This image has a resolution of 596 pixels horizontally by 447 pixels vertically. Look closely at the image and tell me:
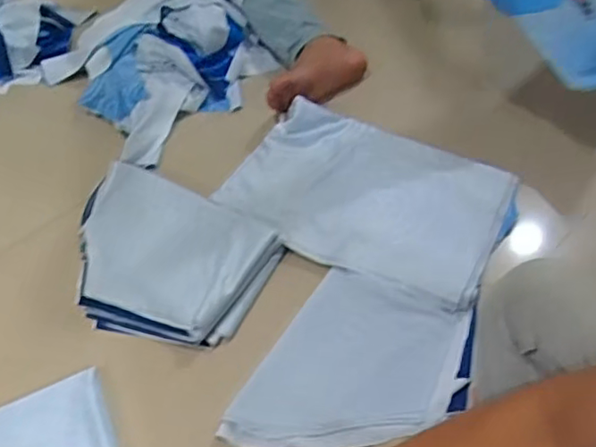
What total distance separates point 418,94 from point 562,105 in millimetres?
301

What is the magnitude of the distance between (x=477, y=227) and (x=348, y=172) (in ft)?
0.743

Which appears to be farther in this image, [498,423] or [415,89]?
[415,89]

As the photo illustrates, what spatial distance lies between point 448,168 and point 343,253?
0.263 m

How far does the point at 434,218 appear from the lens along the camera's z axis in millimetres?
911

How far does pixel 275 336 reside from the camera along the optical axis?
2.656ft

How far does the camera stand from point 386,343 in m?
0.771

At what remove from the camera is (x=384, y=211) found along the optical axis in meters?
0.918

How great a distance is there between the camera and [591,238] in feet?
3.087

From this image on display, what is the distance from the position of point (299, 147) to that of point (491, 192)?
1.060 feet

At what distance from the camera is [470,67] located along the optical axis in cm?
138.1

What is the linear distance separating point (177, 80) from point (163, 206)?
12.25 inches

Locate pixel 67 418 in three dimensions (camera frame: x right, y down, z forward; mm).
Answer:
(-277, 235, 735)

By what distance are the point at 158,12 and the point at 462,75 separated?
0.663 metres

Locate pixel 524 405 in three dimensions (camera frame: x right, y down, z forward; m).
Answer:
(0.169, 0.136, 0.435)

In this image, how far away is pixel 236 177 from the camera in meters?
0.954

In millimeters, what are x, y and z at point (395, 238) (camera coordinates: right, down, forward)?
(145, 22, 880)

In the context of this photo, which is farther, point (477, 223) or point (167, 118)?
point (167, 118)

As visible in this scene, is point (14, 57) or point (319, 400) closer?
point (319, 400)

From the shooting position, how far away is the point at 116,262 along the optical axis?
872 mm

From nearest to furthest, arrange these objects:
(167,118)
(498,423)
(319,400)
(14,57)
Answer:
(498,423)
(319,400)
(167,118)
(14,57)

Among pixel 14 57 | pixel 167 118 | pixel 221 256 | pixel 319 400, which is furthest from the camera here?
pixel 14 57

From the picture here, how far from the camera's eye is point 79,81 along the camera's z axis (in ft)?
3.883
